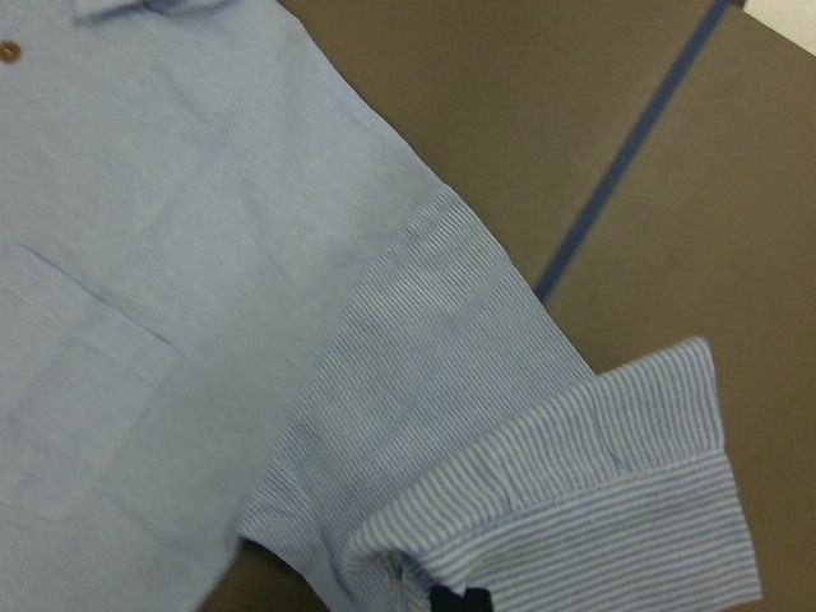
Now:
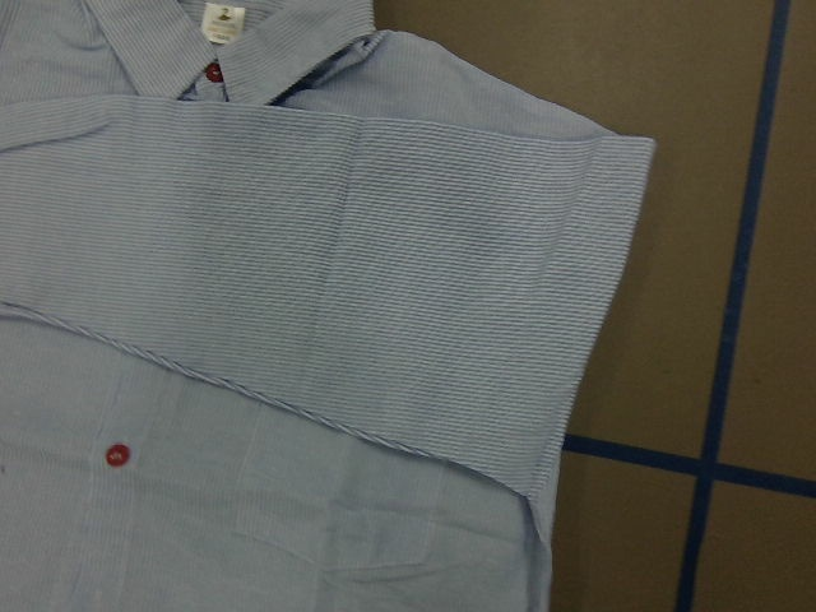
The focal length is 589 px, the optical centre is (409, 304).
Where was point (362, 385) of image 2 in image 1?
[65, 308]
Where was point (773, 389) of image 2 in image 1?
hidden
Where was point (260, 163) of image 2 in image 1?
[74, 61]
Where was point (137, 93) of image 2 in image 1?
out of view
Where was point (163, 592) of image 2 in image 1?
out of view
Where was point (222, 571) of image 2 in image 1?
out of view
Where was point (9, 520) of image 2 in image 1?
out of view
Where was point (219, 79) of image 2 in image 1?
out of view
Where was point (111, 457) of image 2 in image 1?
out of view
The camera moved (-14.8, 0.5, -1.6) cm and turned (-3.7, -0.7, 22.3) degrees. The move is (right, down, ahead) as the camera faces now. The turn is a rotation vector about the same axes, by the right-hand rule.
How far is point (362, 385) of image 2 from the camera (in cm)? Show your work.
In image 1: (65, 308)
Lens distortion: small
Without the rotation = (65, 308) rotated by (3.7, 0.7, -22.3) degrees = (96, 398)
Disparity in x = 96 - 362 = -266 px
Pixels from centre = 96 - 409 = -313 px
Depth = (focal length * move right - pixels from centre * move ahead) / disparity = (589 * (-14.8) - (-313) * (-1.6)) / (-266) = (-8717.2 - 500.8) / (-266) = -9218 / (-266) = 34.7 cm
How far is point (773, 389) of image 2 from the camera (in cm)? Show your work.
In image 1: hidden, so can't triangulate
Estimated depth ~ 35.0 cm
